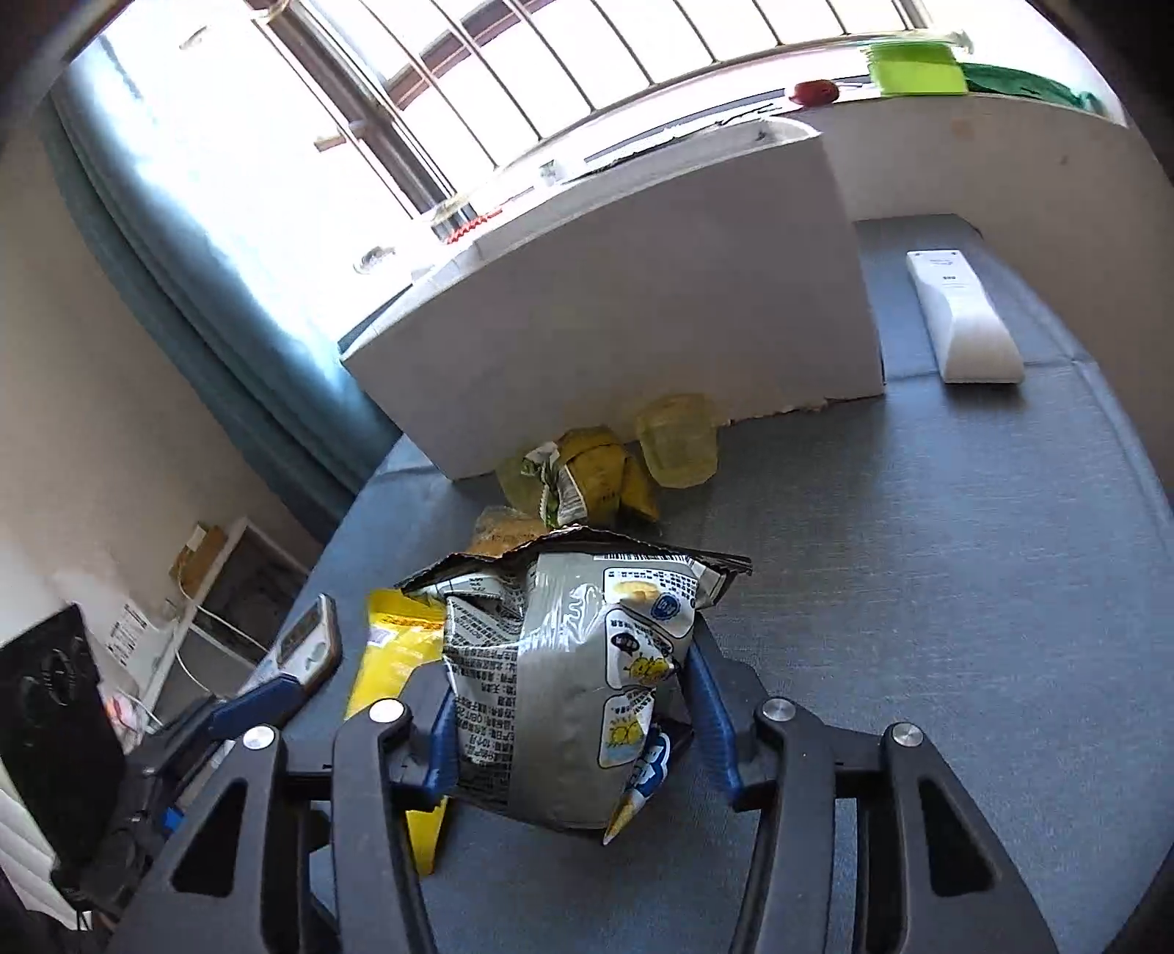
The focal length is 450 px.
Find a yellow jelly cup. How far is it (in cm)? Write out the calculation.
Position in the image: (676, 439)
Opposite edges: (641, 450), (717, 433)
Apparent size = √((717 - 641)² + (450 - 433)²) = 78 px
Actual size ≈ 3.5 cm
Distance = focal length × actual size / apparent size = 450 × 3.5 / 78 = 20.2 cm
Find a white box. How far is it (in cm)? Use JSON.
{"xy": [624, 309], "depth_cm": 17.8}
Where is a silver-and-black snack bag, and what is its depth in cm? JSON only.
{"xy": [565, 660], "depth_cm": 8.6}
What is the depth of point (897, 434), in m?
0.153
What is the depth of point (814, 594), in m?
0.136
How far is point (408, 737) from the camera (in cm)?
7.4
